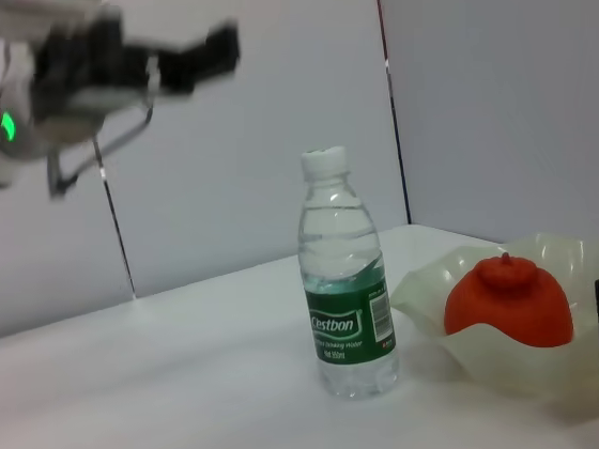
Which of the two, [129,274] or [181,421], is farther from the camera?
[129,274]

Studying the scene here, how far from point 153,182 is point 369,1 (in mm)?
377

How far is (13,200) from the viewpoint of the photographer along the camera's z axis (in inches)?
30.87

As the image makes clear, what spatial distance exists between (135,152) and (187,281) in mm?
185

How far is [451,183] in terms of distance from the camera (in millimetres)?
833

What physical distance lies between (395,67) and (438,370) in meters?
0.512

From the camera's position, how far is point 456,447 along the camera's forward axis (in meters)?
0.389

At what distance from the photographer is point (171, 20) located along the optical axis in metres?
0.805

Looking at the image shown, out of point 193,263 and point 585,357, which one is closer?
point 585,357

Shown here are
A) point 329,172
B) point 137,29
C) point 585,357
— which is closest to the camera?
point 585,357

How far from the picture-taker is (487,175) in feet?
2.506

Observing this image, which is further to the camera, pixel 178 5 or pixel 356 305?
pixel 178 5

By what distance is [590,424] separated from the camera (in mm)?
386

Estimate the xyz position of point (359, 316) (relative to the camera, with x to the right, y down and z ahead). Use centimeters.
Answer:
(4.2, 6.4, 44.8)

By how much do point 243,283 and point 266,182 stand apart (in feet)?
0.500

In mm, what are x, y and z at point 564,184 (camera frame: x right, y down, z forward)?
(265, -40, 655)

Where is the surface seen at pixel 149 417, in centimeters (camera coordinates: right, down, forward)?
(-11.6, 14.9, 50.2)

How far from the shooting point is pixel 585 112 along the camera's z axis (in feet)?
1.995

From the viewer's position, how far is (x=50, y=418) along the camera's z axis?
53.2cm

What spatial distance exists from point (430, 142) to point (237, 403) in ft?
1.599

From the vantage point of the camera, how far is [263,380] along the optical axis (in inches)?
20.81

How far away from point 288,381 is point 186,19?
0.497 metres

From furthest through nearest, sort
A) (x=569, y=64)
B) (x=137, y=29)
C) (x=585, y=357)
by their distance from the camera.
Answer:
(x=137, y=29) > (x=569, y=64) > (x=585, y=357)
